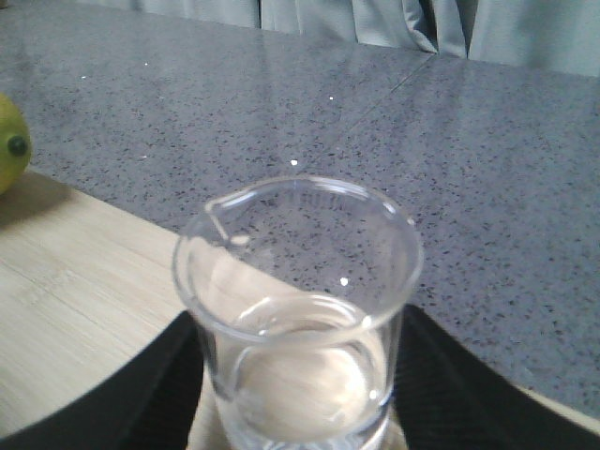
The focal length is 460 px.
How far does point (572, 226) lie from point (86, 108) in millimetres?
328

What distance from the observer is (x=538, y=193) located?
0.786 feet

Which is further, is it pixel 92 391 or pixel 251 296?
pixel 251 296

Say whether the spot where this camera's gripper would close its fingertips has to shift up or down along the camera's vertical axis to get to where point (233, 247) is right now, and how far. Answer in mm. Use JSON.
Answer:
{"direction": "up", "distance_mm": 24}

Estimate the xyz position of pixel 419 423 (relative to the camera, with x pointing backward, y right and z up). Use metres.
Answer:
(-0.095, 0.024, -0.043)

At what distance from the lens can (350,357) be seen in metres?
0.113

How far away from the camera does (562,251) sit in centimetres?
20.3

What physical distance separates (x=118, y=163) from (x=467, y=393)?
252mm

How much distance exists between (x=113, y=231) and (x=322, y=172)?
118 millimetres

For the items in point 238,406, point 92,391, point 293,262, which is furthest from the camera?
point 293,262

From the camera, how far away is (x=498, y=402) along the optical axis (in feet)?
0.241

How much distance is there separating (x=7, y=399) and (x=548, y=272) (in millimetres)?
199

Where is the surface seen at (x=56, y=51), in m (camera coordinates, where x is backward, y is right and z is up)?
(-0.468, -0.249, 0.166)

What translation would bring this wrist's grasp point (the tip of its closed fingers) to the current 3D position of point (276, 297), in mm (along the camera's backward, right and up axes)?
(-24, -9, 6)

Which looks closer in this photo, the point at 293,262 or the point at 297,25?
the point at 293,262

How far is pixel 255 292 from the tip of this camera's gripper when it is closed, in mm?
23

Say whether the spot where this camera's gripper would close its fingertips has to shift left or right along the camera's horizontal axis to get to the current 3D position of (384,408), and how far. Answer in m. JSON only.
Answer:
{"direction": "right", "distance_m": 0.020}

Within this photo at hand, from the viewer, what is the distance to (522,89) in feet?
1.159

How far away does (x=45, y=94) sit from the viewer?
1.223 ft

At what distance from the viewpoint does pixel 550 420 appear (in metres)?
0.069

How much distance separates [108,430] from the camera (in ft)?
0.215

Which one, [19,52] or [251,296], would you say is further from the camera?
[19,52]

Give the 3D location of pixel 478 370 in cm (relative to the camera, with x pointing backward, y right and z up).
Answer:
(-8.4, 3.2, -2.8)

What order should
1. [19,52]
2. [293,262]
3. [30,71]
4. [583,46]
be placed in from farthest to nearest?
[19,52] → [30,71] → [583,46] → [293,262]

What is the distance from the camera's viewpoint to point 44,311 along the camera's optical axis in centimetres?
15.9

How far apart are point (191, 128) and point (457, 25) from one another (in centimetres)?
25.2

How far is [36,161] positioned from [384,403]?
26.0 centimetres
